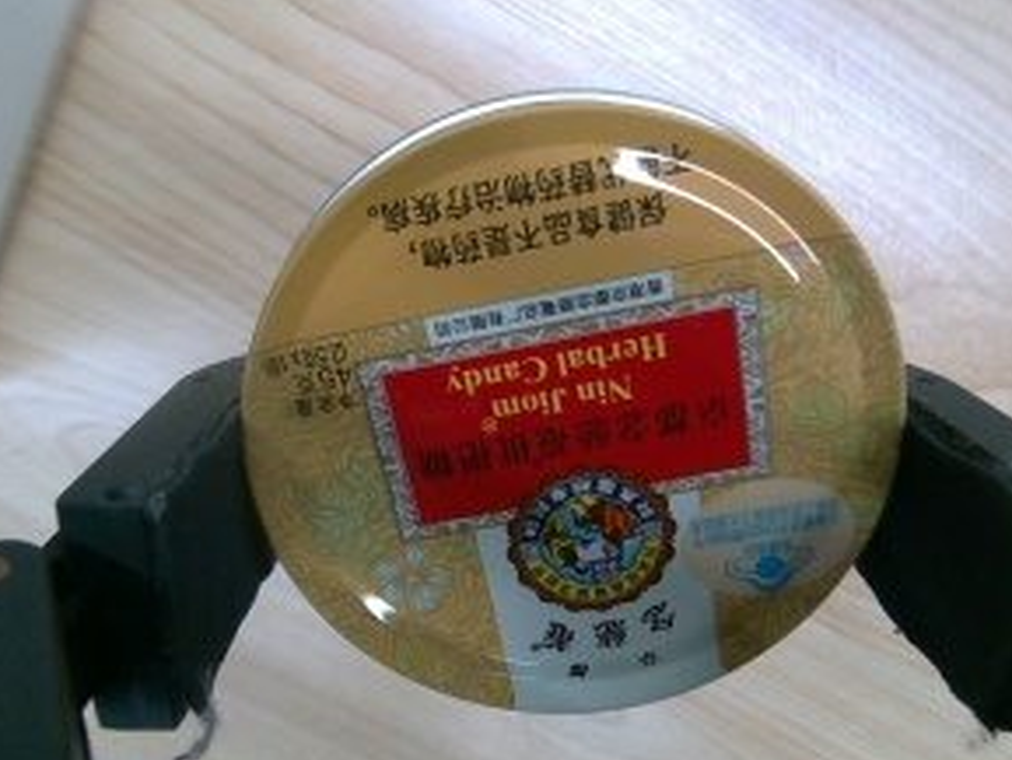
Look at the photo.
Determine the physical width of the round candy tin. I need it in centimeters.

7.0 centimeters

